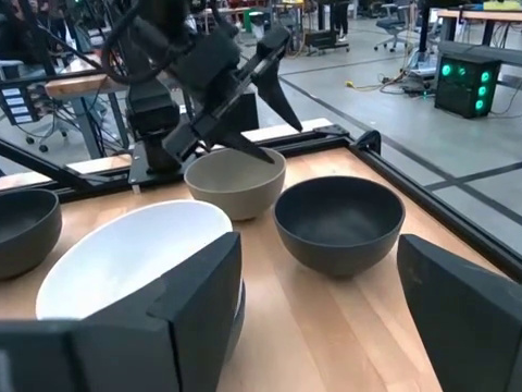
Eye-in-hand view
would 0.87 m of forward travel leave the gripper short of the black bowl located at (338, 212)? No.
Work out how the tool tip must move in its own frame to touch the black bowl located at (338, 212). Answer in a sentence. Move 0.065 m to the right, 0.139 m down and 0.347 m forward.
